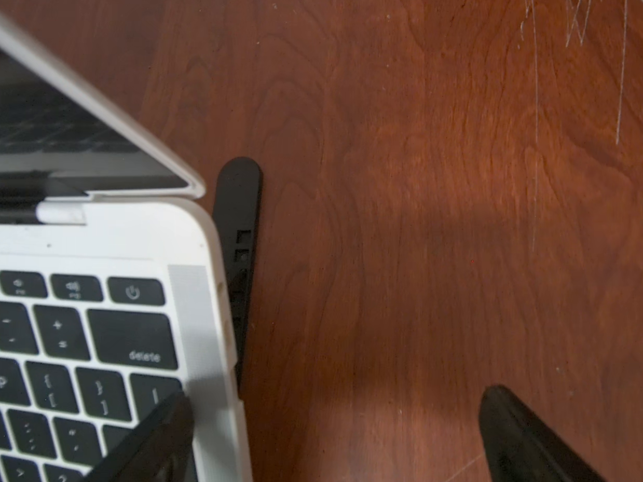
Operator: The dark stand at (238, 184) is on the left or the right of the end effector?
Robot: Left.
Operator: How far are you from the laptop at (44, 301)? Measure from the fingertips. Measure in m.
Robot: About 0.100 m.
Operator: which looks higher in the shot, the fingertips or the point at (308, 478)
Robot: The fingertips.
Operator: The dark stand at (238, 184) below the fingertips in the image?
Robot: No.
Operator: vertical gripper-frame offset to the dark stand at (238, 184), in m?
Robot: Up 0.001 m.
